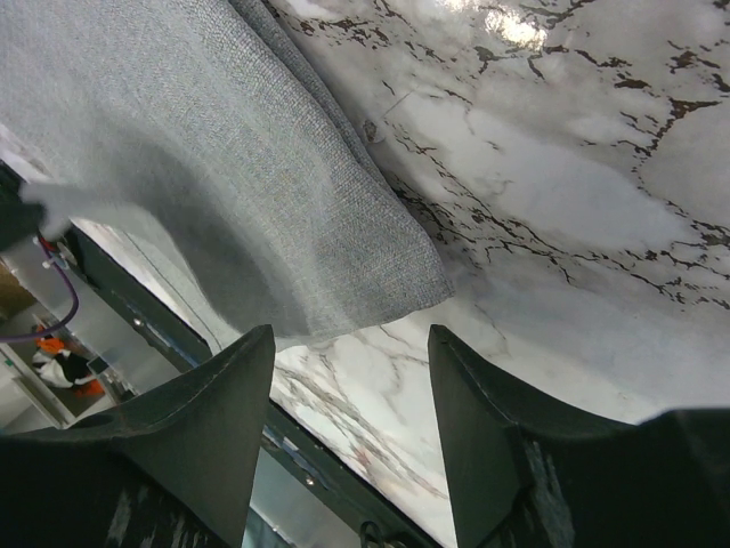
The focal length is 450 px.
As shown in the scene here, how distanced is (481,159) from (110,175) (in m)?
0.242

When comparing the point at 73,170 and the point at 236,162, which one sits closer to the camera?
the point at 236,162

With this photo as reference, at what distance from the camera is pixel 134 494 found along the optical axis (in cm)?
6.1

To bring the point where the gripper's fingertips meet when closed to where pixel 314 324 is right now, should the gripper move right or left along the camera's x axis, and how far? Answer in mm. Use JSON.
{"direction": "left", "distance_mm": 19}

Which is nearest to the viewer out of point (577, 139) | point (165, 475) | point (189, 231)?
point (165, 475)

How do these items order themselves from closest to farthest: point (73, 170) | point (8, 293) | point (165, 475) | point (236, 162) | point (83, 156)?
point (165, 475), point (236, 162), point (83, 156), point (73, 170), point (8, 293)

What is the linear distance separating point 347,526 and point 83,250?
38.3 centimetres

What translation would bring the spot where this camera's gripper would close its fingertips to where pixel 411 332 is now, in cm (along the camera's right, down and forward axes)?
(2.4, 0.4, 3.7)

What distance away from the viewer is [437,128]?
12.1cm

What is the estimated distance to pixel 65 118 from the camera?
265 mm

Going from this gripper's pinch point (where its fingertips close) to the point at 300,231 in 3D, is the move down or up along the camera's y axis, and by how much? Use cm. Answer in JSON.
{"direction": "up", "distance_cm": 3.8}

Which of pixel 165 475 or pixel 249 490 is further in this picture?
pixel 249 490

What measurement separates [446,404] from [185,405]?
0.065 meters

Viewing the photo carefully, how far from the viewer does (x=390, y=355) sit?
20.7 centimetres

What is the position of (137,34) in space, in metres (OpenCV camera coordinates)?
(-0.091, -0.095, 0.174)

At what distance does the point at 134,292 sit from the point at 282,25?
0.365 meters

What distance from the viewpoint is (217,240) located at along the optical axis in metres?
0.232

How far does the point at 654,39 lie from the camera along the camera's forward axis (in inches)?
3.23

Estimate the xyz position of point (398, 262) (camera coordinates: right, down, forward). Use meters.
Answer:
(0.010, -0.005, 0.149)

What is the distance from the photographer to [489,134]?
11.3 centimetres

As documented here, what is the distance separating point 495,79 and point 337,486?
14.80 inches

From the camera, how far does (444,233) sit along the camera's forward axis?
0.142 m

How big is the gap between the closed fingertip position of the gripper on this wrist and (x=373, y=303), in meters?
0.024

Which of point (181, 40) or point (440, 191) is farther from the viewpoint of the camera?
point (181, 40)

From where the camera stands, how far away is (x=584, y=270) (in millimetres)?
120

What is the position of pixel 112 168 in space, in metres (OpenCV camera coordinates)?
(-0.152, -0.064, 0.263)

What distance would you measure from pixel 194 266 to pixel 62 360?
2.159 m
